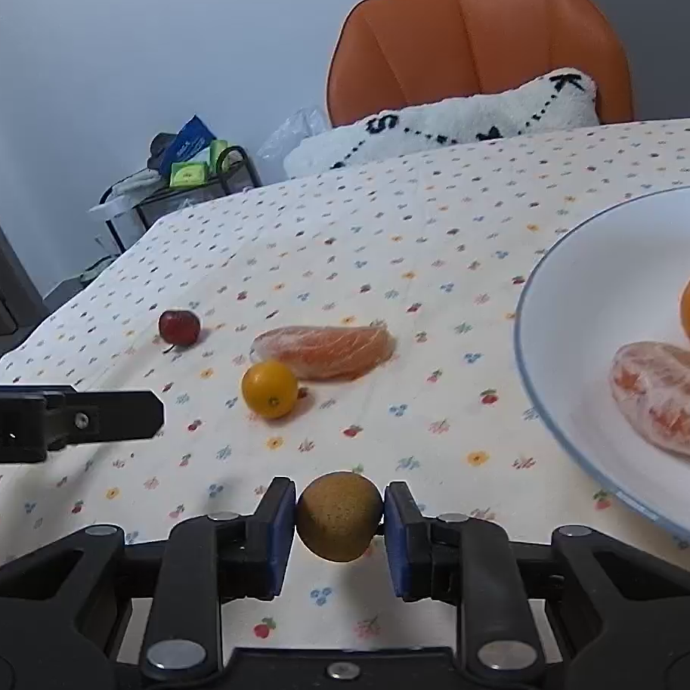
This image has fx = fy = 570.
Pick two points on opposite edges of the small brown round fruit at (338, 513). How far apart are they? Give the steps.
True span: about 2.2 cm
Endpoints: (317, 556), (358, 474)
Span in pixels = sqrt((358 - 317)^2 + (556 - 474)^2) = 92 px
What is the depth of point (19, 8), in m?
1.799
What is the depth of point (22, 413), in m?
0.151
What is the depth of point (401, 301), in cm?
30.4
